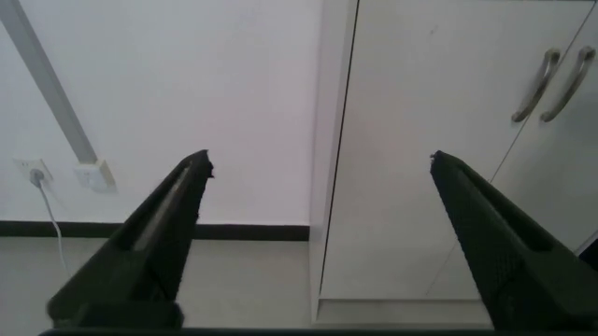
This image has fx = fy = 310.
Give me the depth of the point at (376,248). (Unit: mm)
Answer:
Roughly 472mm from the viewpoint.
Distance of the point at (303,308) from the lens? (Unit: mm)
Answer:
Its depth is about 664mm.
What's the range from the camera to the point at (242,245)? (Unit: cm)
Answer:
Looks like 75.3cm.
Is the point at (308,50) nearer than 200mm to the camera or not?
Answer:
no
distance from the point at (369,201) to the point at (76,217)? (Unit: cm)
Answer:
That's roughly 68.8cm.
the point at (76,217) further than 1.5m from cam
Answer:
no
